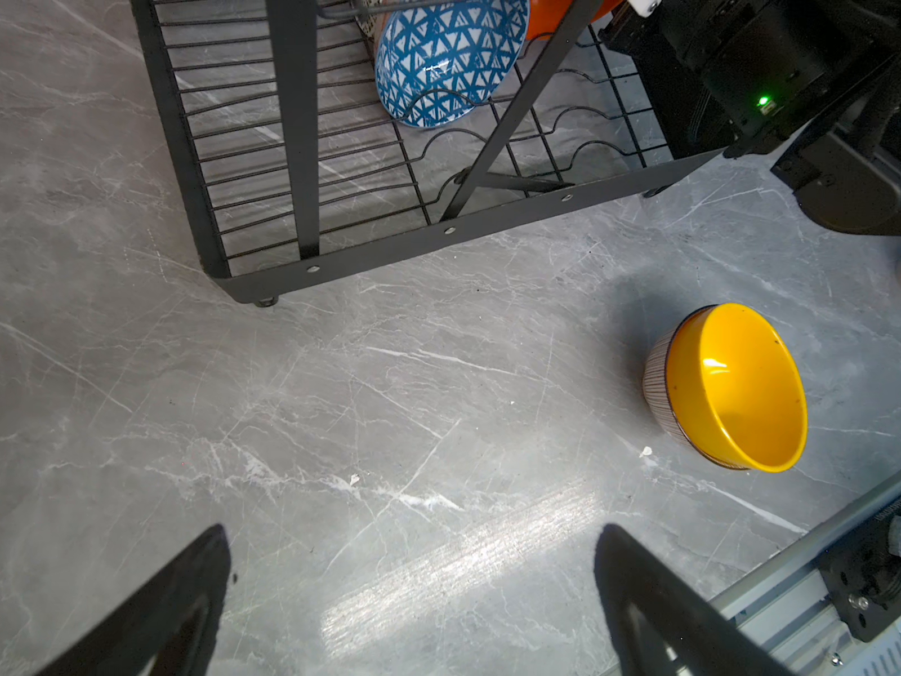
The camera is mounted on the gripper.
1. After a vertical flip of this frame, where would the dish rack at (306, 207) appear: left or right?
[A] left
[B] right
A
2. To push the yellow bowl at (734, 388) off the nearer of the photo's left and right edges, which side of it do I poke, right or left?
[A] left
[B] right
A
